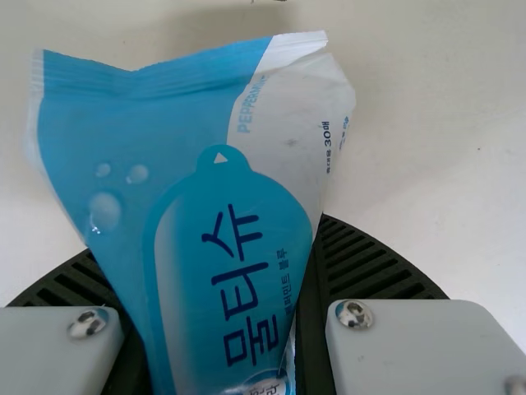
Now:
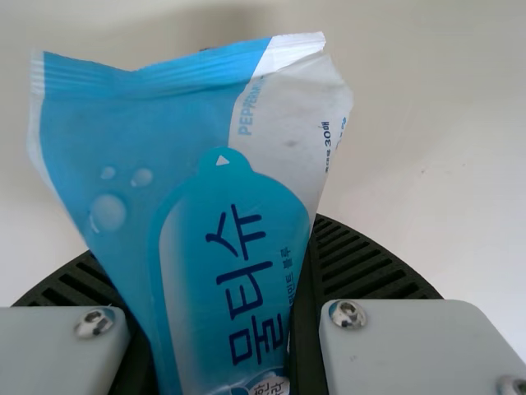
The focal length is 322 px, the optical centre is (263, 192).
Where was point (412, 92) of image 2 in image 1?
[488, 57]
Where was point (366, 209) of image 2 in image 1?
[417, 195]
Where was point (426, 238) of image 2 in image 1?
[483, 231]
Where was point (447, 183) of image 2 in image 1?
[516, 170]
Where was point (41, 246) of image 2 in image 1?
[57, 220]
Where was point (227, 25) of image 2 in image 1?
out of view
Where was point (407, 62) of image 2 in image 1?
[486, 19]
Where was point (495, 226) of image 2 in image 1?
out of view
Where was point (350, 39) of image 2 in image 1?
out of view
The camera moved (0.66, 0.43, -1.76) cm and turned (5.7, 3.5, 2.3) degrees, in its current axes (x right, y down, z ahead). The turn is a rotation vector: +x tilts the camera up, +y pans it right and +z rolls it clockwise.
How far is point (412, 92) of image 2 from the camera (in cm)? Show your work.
In image 1: (488, 57)
Lens distortion: small
Corrected for the turn = (488, 57) rotated by (-5.7, -3.5, -2.3) degrees = (448, 90)
Disparity in x = 448 - 412 = 36 px
Pixels from centre = 448 - 263 = 185 px
Depth = (focal length · move right - pixels from centre · move ahead) / disparity = (322 · 0.66 - 185 · (-1.76)) / 36 = (212.52 - (-325.6)) / 36 = 538.12 / 36 = 14.9 cm
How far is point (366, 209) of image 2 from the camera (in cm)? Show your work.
In image 1: (417, 195)
Lens distortion: small
Corrected for the turn = (417, 195) rotated by (-5.7, -3.5, -2.3) degrees = (395, 221)
Disparity in x = 395 - 366 = 29 px
Pixels from centre = 395 - 263 = 132 px
Depth = (focal length · move right - pixels from centre · move ahead) / disparity = (322 · 0.66 - 132 · (-1.76)) / 29 = (212.52 - (-232.32)) / 29 = 444.84 / 29 = 15.3 cm
